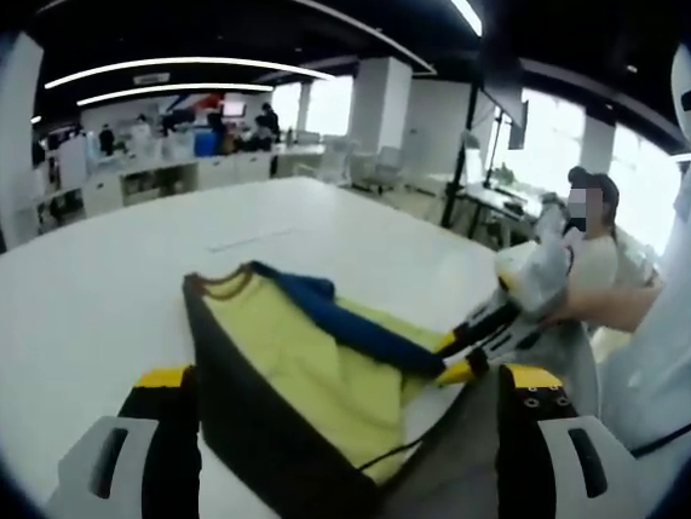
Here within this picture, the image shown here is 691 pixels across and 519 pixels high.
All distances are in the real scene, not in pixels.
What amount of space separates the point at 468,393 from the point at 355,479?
0.674ft

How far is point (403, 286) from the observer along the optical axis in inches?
20.92

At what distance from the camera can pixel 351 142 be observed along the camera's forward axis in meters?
2.534

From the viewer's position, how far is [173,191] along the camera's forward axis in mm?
2982

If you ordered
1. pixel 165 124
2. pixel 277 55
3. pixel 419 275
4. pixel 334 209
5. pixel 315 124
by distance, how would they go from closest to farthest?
pixel 419 275 < pixel 334 209 < pixel 277 55 < pixel 165 124 < pixel 315 124

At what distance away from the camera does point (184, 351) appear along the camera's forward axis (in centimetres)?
30.0

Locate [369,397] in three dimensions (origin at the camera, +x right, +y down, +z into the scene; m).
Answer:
(0.029, 0.167, 0.279)

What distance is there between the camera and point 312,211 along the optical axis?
890 millimetres

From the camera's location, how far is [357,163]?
3728mm

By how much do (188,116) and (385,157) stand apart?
181.55 inches

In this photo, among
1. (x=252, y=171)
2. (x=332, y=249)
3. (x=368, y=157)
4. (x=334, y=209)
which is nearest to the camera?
(x=332, y=249)

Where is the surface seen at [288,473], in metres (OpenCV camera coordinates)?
(-0.055, 0.209, 0.181)

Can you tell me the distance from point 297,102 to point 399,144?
13.039 ft

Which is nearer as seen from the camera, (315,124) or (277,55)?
(277,55)

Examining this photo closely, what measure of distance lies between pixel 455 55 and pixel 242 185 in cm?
410.5

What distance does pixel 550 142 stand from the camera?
2834 millimetres

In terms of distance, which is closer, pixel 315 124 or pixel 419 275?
pixel 419 275

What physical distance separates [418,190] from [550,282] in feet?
17.559

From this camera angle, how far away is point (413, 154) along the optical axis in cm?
492.6

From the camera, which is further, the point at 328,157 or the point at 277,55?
the point at 277,55

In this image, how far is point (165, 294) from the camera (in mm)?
395

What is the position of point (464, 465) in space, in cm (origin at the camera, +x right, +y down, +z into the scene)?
(14.0, 24.2, 20.5)

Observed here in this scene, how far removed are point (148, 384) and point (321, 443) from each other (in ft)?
0.694
